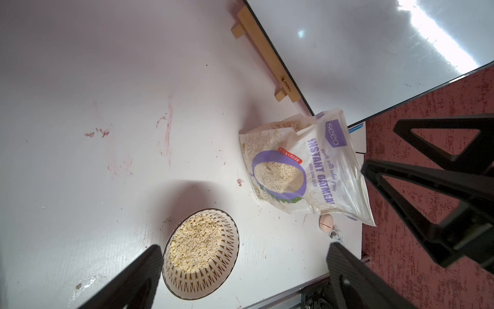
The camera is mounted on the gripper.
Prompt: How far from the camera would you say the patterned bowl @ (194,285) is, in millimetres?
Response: 251

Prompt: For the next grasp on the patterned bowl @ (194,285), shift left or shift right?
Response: left

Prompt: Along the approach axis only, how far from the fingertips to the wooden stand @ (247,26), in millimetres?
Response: 319

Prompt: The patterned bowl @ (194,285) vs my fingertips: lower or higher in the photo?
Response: lower

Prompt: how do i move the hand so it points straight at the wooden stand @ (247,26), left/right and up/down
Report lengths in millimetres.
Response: 5 right, then 139 up

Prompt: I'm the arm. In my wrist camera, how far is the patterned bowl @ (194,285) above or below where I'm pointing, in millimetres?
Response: 186 down

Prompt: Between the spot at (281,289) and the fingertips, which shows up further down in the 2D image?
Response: the spot at (281,289)

